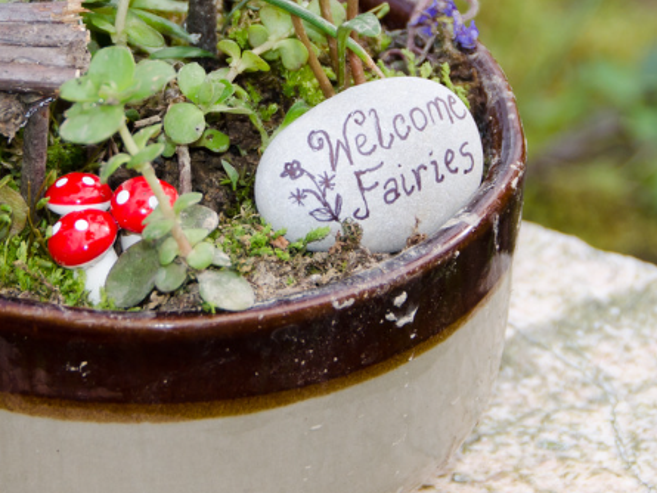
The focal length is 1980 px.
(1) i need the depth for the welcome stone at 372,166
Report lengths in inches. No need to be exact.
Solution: 15 inches
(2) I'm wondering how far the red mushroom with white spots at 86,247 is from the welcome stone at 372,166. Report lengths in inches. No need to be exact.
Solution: 2 inches
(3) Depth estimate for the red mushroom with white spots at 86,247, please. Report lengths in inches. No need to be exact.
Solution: 14 inches
